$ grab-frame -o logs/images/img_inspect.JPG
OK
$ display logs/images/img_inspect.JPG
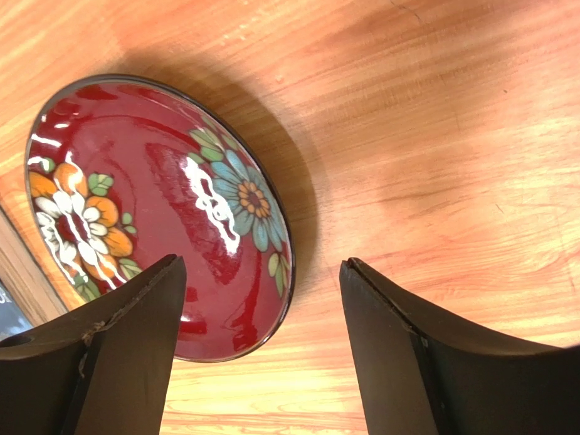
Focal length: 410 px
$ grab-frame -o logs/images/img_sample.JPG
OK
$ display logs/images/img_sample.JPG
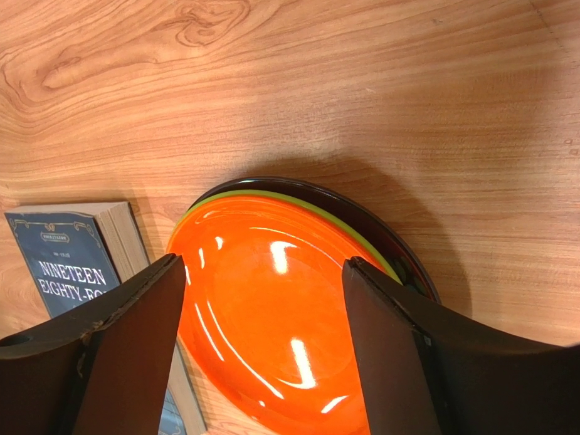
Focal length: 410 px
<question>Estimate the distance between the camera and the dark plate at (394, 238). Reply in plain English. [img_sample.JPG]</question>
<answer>I'd estimate 17.3 cm.</answer>
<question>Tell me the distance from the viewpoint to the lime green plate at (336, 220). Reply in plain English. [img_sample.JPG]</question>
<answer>Depth: 17.1 cm.</answer>
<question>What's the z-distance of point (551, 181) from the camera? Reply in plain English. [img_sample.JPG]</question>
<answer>Roughly 15.7 cm.</answer>
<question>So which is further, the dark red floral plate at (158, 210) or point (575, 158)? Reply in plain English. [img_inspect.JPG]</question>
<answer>The farther one is the dark red floral plate at (158, 210).</answer>
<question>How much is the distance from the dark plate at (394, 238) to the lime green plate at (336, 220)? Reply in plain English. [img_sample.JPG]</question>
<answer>About 2.5 cm apart.</answer>
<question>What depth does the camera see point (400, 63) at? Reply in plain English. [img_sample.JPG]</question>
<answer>The depth is 16.3 cm.</answer>
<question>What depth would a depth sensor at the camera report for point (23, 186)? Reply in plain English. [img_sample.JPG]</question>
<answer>Looks like 32.3 cm.</answer>
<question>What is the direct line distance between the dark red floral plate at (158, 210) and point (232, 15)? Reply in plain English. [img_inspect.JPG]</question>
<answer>Estimated: 10.0 cm.</answer>
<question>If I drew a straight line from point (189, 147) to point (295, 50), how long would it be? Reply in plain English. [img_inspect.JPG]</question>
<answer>~6.2 cm</answer>
